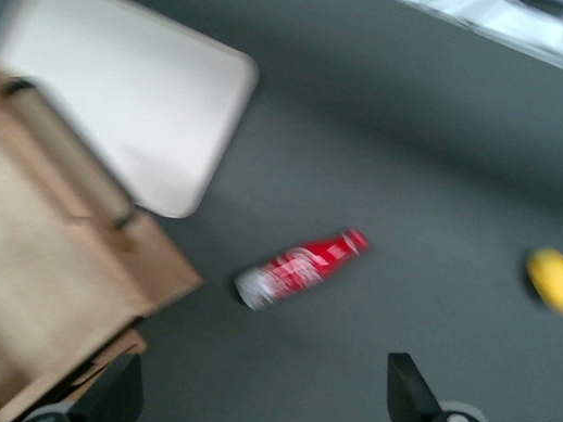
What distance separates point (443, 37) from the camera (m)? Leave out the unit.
0.602
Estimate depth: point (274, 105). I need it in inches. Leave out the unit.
24.3
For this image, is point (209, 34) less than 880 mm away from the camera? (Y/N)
Y.
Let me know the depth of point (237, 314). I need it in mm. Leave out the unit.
619
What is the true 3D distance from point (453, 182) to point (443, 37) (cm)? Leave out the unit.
21.1
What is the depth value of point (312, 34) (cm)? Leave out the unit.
61.2
